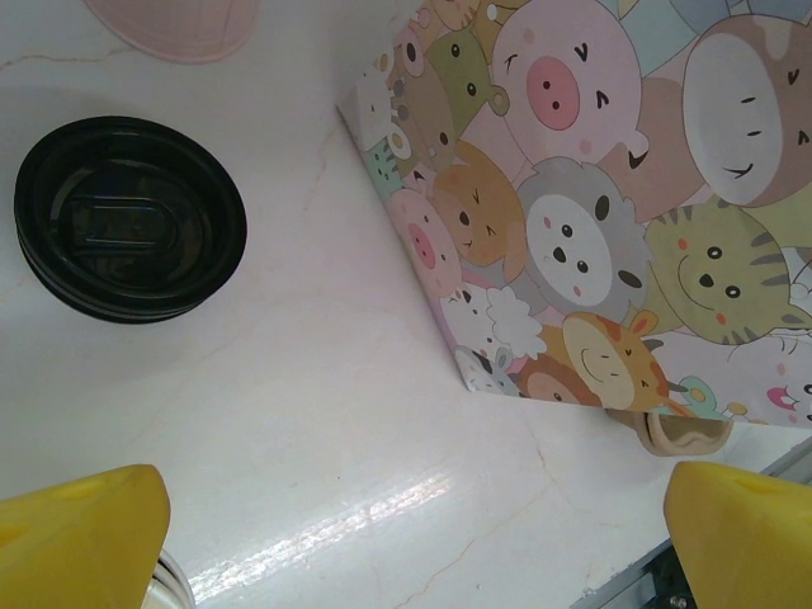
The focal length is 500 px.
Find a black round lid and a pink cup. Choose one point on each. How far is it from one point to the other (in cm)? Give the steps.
Black round lid: at (131, 215), depth ≈ 22.8 cm
Pink cup: at (179, 31), depth ≈ 24.7 cm
Offset across the image ≈ 9.6 cm
Depth offset = 24.7 - 22.8 = 1.9 cm
Straight-line distance = sqrt(offset across the image^2 + depth offset^2) = sqrt(9.6^2 + 1.9^2) = 9.8 cm
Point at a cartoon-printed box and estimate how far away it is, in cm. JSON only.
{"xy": [590, 165], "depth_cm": 18.3}
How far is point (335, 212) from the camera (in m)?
0.308
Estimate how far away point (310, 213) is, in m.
0.300
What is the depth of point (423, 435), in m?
0.324
